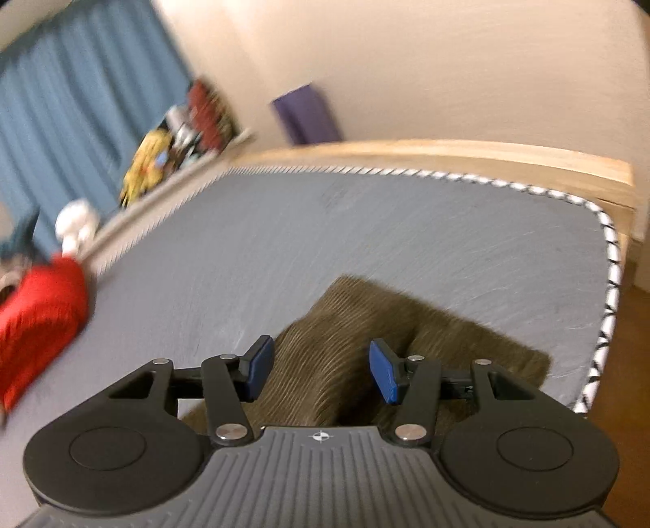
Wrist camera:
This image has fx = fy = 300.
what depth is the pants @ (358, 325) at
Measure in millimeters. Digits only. 291
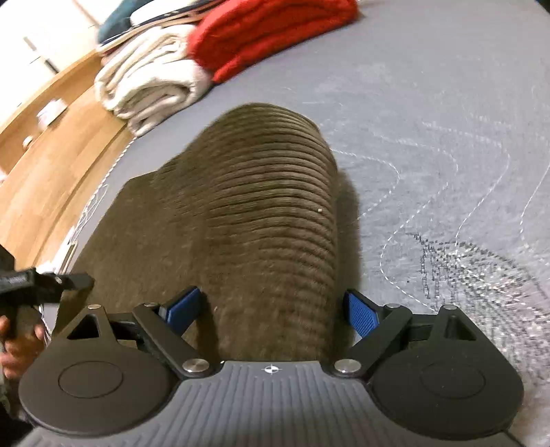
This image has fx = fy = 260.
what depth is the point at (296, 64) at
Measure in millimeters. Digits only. 599
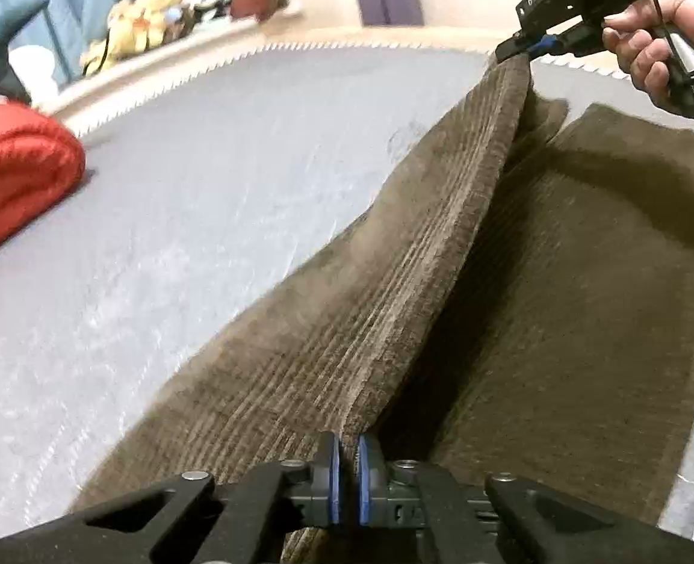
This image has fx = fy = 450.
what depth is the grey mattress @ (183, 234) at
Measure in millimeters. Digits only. 487
